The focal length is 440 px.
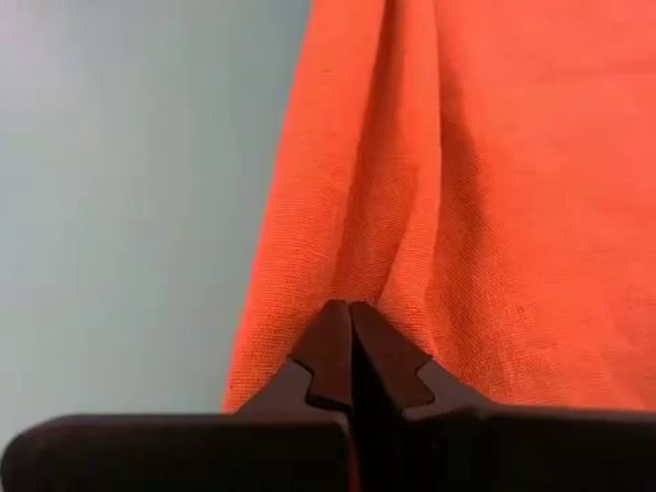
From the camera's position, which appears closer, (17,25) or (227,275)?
(227,275)

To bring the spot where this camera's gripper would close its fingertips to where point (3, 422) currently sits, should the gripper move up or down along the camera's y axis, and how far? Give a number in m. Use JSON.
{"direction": "down", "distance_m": 0.029}

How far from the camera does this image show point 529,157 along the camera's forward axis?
0.13 meters

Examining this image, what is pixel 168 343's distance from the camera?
0.12 metres

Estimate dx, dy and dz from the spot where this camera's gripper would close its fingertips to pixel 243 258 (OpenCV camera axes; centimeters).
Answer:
(-2.6, -1.5, 1.0)

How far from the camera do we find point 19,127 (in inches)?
5.87

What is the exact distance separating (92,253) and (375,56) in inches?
4.16

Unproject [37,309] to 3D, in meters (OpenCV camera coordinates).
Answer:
(-0.085, 0.019, 0.123)

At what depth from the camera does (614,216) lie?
0.13 meters

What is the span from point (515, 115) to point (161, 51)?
0.12m

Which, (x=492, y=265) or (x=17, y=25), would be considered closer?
(x=492, y=265)

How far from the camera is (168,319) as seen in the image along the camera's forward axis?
11.7 cm

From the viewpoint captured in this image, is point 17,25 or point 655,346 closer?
point 655,346

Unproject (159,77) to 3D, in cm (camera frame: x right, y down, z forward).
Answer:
(-5.8, -5.8, 14.7)

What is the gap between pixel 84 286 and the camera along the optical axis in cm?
12.4

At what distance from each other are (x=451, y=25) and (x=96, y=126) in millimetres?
123

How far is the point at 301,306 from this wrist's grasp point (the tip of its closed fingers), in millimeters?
11

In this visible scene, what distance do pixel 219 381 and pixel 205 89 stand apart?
0.09 meters

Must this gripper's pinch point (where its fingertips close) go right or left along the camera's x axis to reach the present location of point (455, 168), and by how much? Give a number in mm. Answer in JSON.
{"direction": "right", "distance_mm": 34}

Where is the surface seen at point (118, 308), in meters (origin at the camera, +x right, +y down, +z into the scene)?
(-0.059, 0.017, 0.120)

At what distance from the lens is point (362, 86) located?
13.5 cm

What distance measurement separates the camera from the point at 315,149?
125mm

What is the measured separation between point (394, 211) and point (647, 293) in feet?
0.22

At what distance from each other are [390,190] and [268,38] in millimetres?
68

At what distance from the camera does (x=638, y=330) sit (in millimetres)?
115
